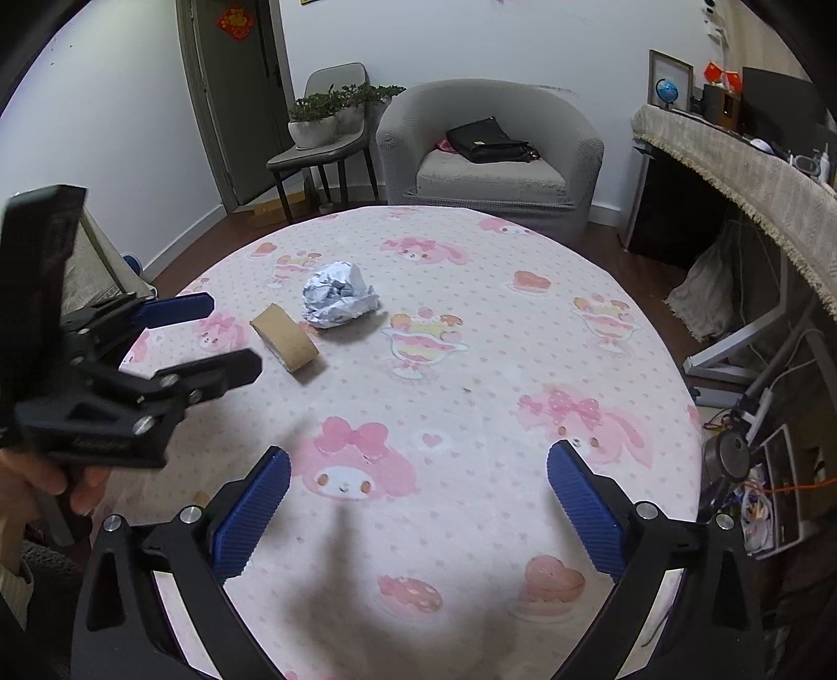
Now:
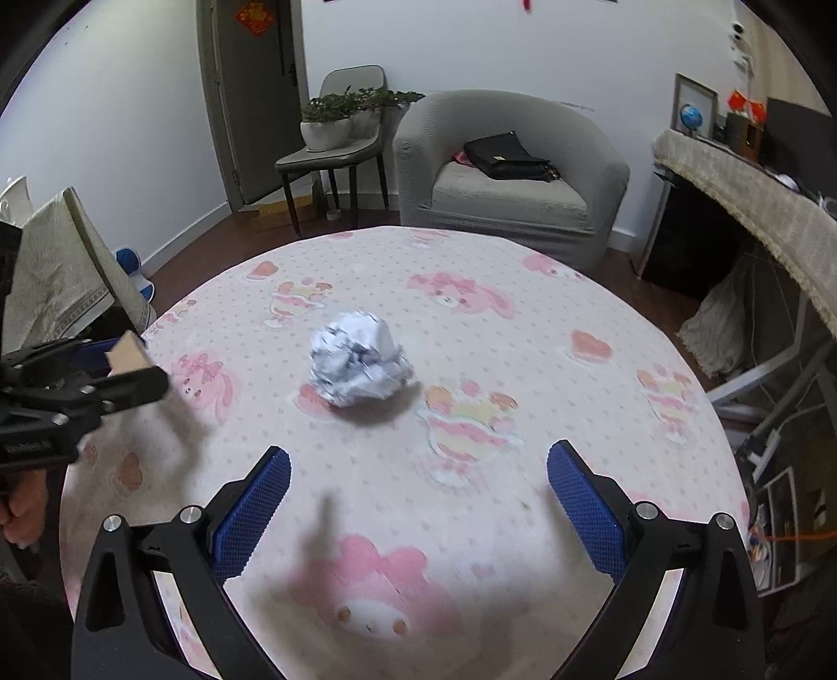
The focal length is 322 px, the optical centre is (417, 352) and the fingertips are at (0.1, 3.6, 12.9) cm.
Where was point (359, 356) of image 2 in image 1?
[338, 290]
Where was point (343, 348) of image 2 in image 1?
[326, 283]
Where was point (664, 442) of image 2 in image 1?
[598, 351]
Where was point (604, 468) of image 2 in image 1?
[538, 366]
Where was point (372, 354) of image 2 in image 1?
[347, 288]
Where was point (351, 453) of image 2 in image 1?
[334, 362]
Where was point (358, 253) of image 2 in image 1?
[342, 229]
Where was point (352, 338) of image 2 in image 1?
[332, 277]
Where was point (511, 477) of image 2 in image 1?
[456, 371]
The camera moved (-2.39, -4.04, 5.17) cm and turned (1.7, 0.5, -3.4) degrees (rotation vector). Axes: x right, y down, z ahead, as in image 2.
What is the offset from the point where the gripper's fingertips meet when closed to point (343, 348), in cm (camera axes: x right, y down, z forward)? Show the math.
Match in image 1: (326, 283)
Lens distortion: small
Without the rotation = (326, 283) rotated by (-1.7, -0.5, 3.4) degrees = (327, 287)
Shift in y = 287 - 348 = -61 px
Pixels from centre = 287 - 352 = -65 px
Depth = (focal length × move down - pixels from centre × move ahead) / shift = (322 × (-4.04) - (-65) × 5.17) / (-61) = (-1300.88 - (-336.05)) / (-61) = -964.83 / (-61) = 15.8 cm
Right of the camera = (x - centre x) × depth / focal length = (343 - 417) × 15.8 / 322 = -3.6 cm
Down from the camera = (y - centre y) × depth / focal length = (348 - 352) × 15.8 / 322 = -0.2 cm
From the fingertips = (right, down, depth) - fingertips = (-3.6, -0.2, 15.8) - (0.1, 3.6, 12.9) = (-3.7, -3.8, 2.9) cm
Is that point where the fingertips would close? no
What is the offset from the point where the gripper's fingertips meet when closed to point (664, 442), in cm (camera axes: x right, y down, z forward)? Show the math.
Match in image 1: (598, 351)
Lens distortion: too large to triangulate
Depth by eye ≈ 13.9 cm
Right of the camera ≈ 14.2 cm
Down from the camera ≈ 5.2 cm
From the fingertips = (right, down, depth) - fingertips = (14.2, 5.2, 13.9) - (0.1, 3.6, 12.9) = (14.1, 1.6, 1.0) cm
Is that point where the fingertips would close? no
